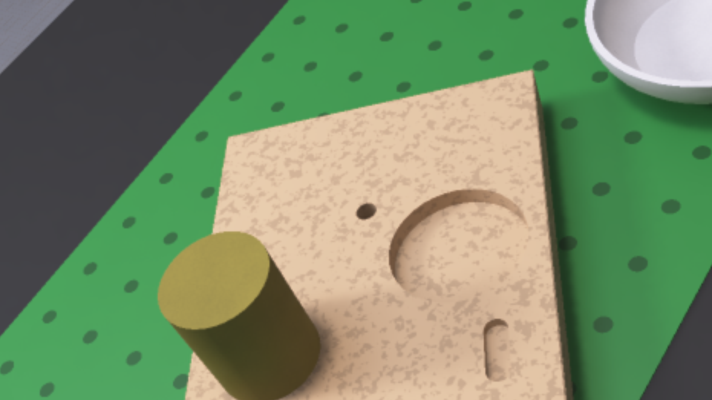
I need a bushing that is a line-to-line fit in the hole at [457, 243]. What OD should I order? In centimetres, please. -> 4.6 centimetres.
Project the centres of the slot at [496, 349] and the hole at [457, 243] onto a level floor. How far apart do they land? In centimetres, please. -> 4.4 centimetres.
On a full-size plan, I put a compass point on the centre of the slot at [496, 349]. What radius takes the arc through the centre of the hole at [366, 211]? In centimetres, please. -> 7.6 centimetres.
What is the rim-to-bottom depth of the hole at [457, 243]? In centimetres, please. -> 0.7 centimetres.
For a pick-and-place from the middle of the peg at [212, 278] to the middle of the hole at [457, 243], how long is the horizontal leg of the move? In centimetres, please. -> 6.9 centimetres.
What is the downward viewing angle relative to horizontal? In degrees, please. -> 44 degrees.
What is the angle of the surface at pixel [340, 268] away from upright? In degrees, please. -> 90 degrees.
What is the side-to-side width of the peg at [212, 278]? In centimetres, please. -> 3.4 centimetres.
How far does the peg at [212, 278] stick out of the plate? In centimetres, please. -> 4.1 centimetres.
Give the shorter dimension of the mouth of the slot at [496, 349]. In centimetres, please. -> 0.8 centimetres.
